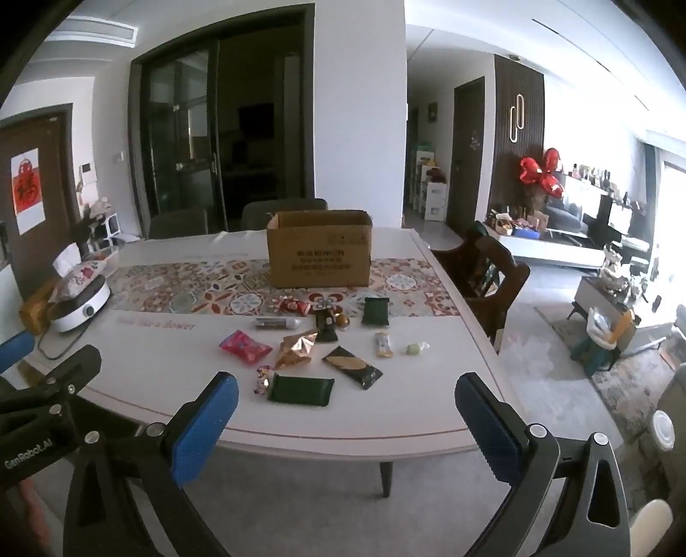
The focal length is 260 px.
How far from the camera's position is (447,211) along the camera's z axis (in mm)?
3570

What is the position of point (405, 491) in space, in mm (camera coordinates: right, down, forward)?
(218, 730, 768)

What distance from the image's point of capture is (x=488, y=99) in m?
1.890

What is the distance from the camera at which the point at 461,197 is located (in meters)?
3.085

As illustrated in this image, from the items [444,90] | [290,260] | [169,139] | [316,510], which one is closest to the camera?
[290,260]

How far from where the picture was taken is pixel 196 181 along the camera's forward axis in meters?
1.673

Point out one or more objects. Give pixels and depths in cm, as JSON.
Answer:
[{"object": "crumpled gold packet", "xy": [296, 348], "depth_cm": 40.3}, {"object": "table", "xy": [429, 433], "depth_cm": 30.2}, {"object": "cardboard box", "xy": [320, 249], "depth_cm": 56.4}, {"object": "small twisted candy", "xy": [263, 381], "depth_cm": 36.0}, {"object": "pink packet", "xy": [245, 346], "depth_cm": 41.7}, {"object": "patterned runner", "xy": [180, 283], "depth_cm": 65.1}]

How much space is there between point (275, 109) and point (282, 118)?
9.8cm

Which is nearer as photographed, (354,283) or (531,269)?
(354,283)

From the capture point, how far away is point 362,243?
0.562m

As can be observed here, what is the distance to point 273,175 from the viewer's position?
1775mm

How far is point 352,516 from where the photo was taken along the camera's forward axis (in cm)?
69.0

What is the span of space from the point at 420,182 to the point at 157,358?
4.148m

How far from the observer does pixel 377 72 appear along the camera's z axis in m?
1.217

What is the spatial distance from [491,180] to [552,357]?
1.859 m

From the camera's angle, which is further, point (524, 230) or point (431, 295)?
point (524, 230)

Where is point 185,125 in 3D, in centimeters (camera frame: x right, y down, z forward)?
(-122.7, -129.3, 142.2)

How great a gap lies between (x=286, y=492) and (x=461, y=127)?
398.1 cm
